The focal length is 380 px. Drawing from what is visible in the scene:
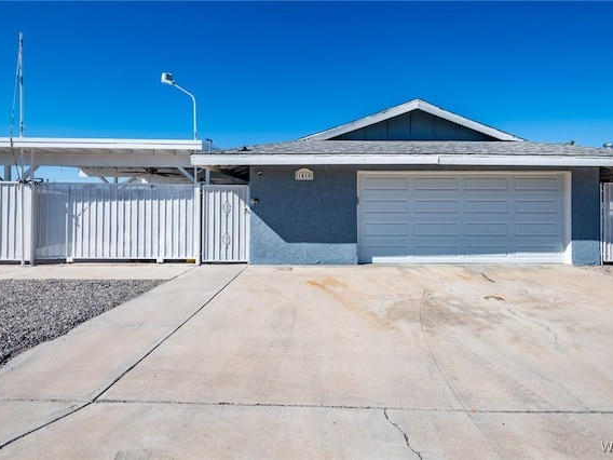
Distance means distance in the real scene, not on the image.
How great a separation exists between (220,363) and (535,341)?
3517 mm

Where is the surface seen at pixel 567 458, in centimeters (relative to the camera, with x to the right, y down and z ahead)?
(162, 142, 231)

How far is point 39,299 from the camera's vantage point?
6.11 meters

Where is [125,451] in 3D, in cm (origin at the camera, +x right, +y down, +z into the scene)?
(-113, 139, 240)

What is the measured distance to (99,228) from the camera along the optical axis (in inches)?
387

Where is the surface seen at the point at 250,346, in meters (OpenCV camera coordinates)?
(-0.62, 1.29, 4.22)

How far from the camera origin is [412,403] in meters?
2.99

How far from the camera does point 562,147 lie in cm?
969

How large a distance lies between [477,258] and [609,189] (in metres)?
3.67

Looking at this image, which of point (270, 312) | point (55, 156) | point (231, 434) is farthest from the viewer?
point (55, 156)

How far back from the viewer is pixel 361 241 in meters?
9.44

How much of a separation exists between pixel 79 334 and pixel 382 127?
910cm

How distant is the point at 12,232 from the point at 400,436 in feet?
35.1

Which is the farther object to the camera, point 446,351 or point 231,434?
point 446,351

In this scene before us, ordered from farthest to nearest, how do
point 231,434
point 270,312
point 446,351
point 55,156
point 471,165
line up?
point 55,156, point 471,165, point 270,312, point 446,351, point 231,434

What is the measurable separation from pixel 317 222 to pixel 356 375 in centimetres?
601

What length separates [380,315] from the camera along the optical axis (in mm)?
5341

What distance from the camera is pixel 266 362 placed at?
3.79m

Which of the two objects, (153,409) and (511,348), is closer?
(153,409)

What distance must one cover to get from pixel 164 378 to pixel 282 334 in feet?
4.99

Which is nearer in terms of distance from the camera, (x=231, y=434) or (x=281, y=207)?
(x=231, y=434)

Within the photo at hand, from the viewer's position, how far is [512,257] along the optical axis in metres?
9.39

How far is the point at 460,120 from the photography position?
10.7 m
